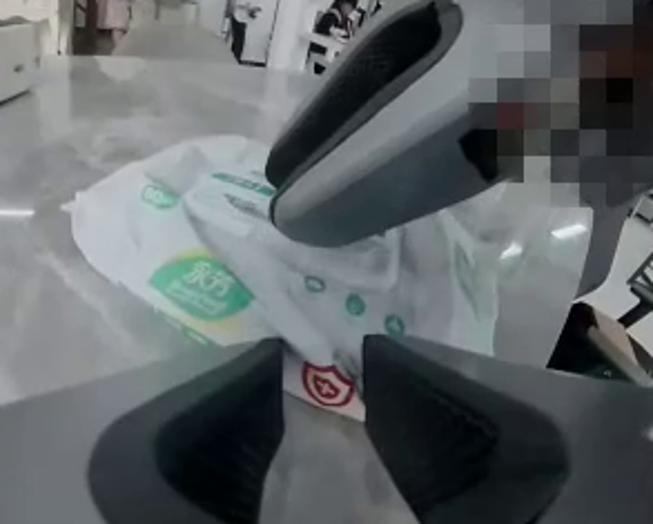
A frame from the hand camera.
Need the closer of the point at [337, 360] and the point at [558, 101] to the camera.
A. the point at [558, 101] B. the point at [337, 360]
A. the point at [558, 101]
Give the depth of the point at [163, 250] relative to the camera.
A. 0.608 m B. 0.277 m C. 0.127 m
C. 0.127 m
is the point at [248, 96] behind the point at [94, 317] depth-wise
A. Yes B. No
A. Yes
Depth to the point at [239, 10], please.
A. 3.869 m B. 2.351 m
A. 3.869 m
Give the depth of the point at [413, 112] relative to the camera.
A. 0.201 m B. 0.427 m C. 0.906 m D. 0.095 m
D. 0.095 m
